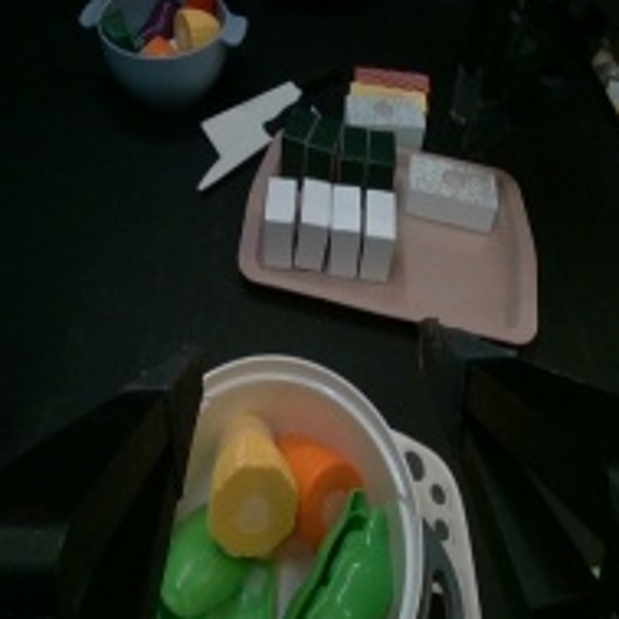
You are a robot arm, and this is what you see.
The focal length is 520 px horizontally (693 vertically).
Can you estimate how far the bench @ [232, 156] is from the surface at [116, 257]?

Not in the image

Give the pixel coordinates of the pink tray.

[496, 289]

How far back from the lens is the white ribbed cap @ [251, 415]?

Not in this picture

